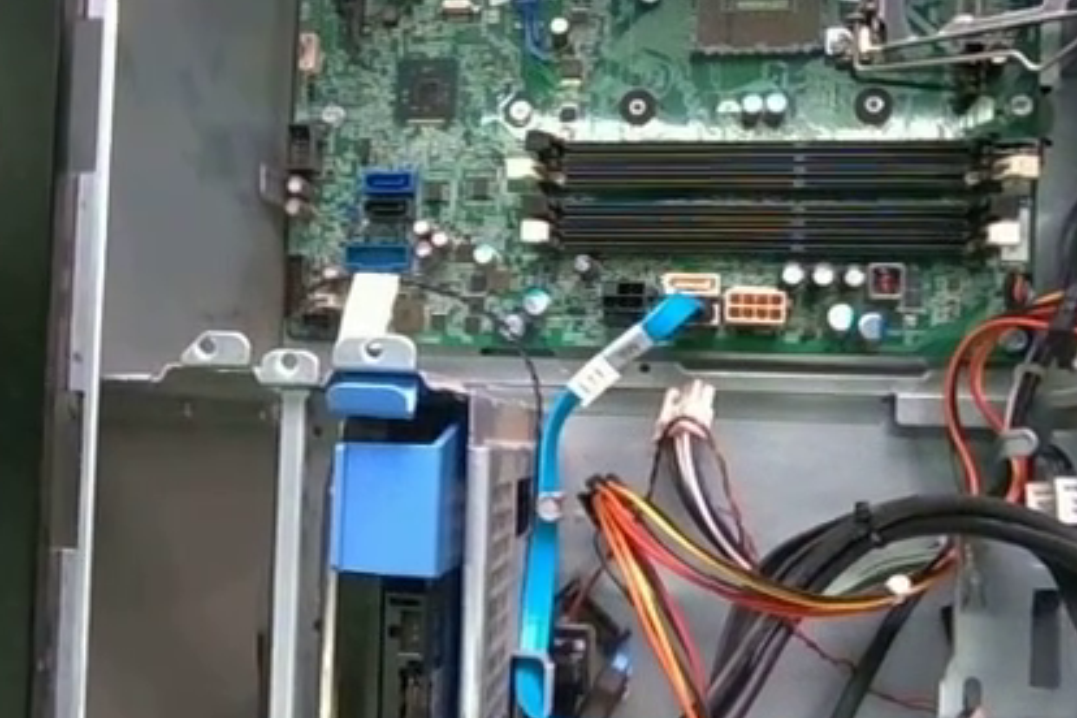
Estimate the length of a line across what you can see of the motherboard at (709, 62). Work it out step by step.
Real span: about 24.2 cm
Opposite edges: (299, 57), (1038, 67)
Span in pixels = sqrt((1038 - 299)^2 + (67 - 57)^2) = 739 px
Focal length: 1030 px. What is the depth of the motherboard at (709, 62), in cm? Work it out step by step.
Distance from the camera = focal length * real span / span in pixels = 1030 * 24.2 / 739 = 33.7 cm
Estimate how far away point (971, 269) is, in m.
0.324
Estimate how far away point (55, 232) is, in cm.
20.6
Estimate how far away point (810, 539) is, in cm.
29.8
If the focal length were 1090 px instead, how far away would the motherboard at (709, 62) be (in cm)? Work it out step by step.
Distance from the camera = focal length * real span / span in pixels = 1090 * 24.2 / 739 = 35.7 cm
